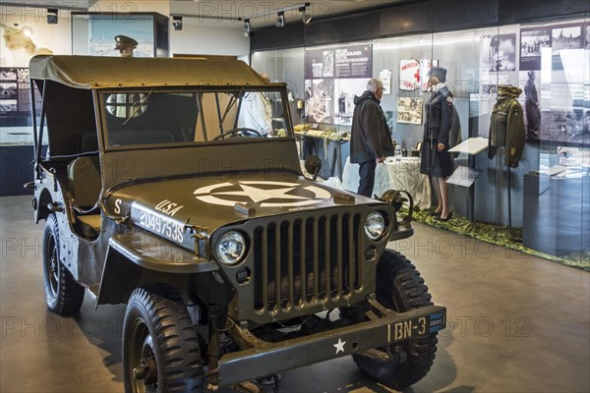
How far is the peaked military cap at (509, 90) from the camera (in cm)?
801.6
